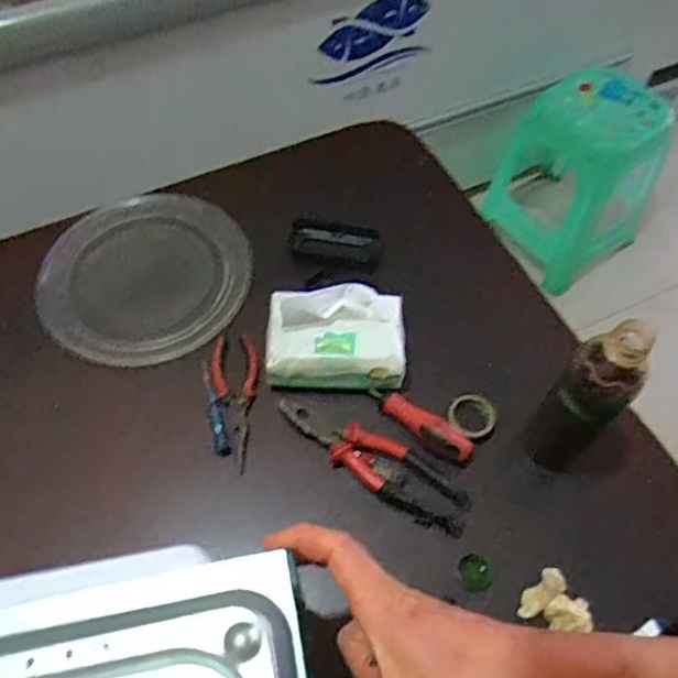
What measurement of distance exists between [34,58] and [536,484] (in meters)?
1.395

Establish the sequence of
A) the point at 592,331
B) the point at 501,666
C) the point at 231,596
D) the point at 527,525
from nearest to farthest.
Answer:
the point at 501,666 < the point at 231,596 < the point at 527,525 < the point at 592,331

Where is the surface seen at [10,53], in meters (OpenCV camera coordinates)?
(-0.715, -0.621, 1.363)

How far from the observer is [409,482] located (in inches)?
24.34

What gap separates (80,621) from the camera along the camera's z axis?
343 millimetres

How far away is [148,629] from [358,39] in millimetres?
1233

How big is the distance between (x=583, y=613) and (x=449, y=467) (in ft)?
0.562

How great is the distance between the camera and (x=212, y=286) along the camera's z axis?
738 mm

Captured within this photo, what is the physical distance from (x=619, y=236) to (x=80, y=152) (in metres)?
1.448

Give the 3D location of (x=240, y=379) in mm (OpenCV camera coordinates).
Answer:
(-106, 43, 673)

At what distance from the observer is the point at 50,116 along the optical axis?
1497 millimetres

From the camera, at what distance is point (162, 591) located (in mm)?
359

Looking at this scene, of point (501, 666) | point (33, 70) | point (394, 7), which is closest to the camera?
point (501, 666)

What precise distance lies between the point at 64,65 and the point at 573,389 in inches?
53.60

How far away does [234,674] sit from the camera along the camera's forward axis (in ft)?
1.059

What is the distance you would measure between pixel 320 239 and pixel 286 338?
181 millimetres

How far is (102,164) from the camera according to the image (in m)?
1.616

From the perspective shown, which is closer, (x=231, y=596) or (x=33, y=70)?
(x=231, y=596)

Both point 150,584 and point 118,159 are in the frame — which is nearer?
point 150,584

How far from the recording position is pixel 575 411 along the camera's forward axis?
535mm

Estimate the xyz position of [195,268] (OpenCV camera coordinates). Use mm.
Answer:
(-180, -89, 785)

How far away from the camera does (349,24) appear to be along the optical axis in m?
1.239

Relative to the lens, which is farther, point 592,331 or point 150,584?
point 592,331
